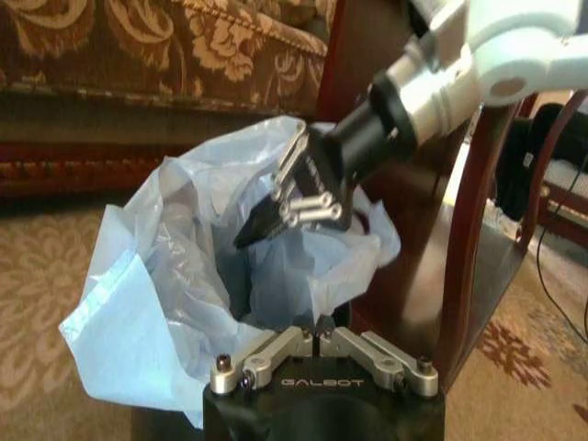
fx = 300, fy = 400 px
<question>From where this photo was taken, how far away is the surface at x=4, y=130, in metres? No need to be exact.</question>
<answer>approx. 0.58 metres</answer>
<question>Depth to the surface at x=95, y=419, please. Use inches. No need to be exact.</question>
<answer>approx. 17 inches</answer>
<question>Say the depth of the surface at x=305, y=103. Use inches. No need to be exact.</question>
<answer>approx. 41 inches</answer>
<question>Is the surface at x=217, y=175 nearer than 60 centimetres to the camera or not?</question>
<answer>yes</answer>
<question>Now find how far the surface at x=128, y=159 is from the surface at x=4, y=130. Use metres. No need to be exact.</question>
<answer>approx. 0.22 metres</answer>
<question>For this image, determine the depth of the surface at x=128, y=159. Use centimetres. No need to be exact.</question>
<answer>approx. 75 centimetres</answer>
